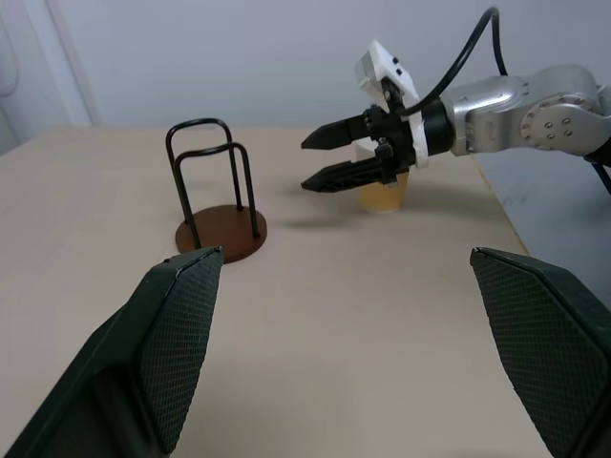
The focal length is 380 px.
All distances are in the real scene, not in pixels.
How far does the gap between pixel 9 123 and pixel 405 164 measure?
846 mm

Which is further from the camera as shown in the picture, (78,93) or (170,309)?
(78,93)

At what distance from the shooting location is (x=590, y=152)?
329mm

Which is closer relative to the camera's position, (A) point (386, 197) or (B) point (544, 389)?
(B) point (544, 389)

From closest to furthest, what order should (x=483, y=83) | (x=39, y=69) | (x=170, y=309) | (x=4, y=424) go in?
1. (x=170, y=309)
2. (x=4, y=424)
3. (x=483, y=83)
4. (x=39, y=69)

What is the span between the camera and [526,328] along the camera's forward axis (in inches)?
3.04

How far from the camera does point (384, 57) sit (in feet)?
0.955

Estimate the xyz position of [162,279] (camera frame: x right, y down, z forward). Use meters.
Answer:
(-0.028, 0.009, 0.073)

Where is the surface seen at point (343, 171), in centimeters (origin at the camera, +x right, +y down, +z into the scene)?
(3.3, -5.5, 33.6)

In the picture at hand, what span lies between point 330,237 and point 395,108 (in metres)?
0.162

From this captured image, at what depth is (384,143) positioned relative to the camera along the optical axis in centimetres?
33.2

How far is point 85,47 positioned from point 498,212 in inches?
30.29

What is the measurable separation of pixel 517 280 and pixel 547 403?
2.4cm

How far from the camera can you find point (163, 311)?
0.217ft

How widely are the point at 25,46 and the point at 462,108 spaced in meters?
0.783

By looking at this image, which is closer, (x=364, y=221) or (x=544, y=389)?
(x=544, y=389)

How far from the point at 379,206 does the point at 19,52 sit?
28.97 inches

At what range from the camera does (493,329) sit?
92 millimetres

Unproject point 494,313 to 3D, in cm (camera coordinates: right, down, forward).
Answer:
(4.6, 2.0, 9.2)

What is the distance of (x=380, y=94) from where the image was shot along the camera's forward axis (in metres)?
0.304

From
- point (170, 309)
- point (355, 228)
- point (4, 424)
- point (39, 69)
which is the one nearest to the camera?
point (170, 309)

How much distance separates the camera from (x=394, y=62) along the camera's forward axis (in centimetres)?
30.3

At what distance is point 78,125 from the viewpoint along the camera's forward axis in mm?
773
